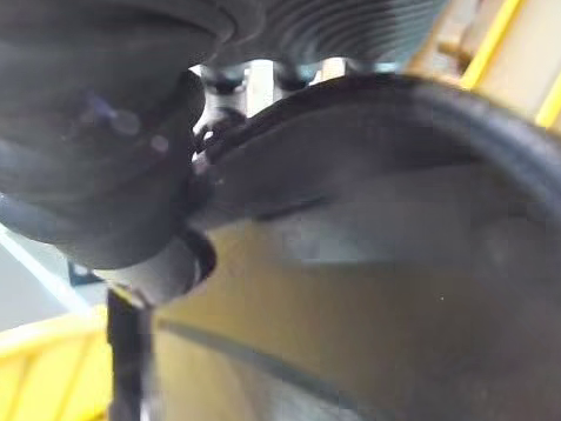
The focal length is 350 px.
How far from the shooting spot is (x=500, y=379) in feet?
0.224

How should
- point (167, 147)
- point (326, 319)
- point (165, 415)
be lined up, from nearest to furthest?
point (167, 147) → point (326, 319) → point (165, 415)

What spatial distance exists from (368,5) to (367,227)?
0.047m

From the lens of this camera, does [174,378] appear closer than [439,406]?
No

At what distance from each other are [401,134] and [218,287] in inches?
2.41

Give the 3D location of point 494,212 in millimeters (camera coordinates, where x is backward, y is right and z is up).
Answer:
(-76, 42, 0)

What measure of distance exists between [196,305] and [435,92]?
0.082 meters

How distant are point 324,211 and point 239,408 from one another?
0.072 meters

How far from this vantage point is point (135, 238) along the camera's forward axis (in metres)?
0.075

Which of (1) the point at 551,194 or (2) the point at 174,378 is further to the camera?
(2) the point at 174,378

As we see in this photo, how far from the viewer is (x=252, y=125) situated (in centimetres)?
9.3

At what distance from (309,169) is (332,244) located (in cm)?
1.9

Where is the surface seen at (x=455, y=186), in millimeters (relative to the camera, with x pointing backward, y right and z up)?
(-80, 36, 5)

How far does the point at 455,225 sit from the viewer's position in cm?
7.9

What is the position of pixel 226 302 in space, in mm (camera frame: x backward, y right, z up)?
(-99, -15, -26)

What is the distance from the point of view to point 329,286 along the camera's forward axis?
87mm

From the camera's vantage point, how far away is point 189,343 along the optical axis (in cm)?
10.4

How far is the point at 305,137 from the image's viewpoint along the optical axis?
90 mm

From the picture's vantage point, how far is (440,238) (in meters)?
0.079

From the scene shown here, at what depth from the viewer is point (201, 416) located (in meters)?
0.131

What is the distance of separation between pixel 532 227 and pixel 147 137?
0.072m

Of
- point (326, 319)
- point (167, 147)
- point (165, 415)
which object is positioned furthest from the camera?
point (165, 415)
